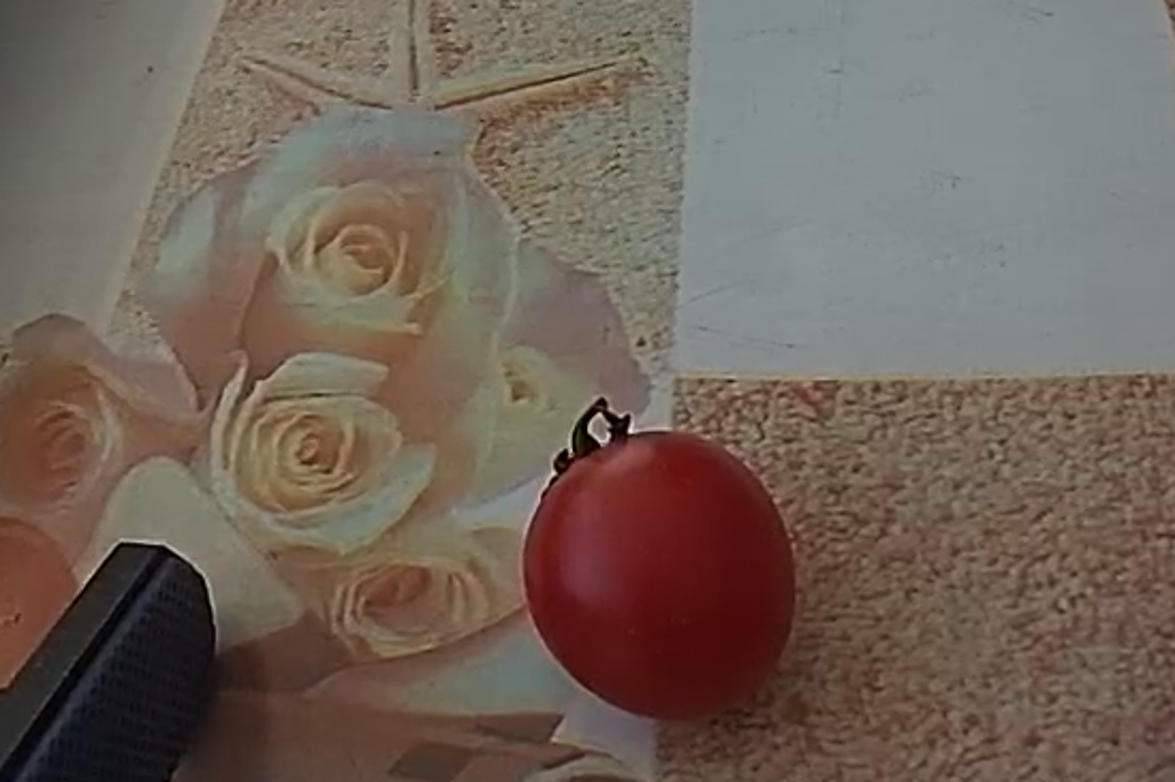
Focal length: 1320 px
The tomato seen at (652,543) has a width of 1 inch.
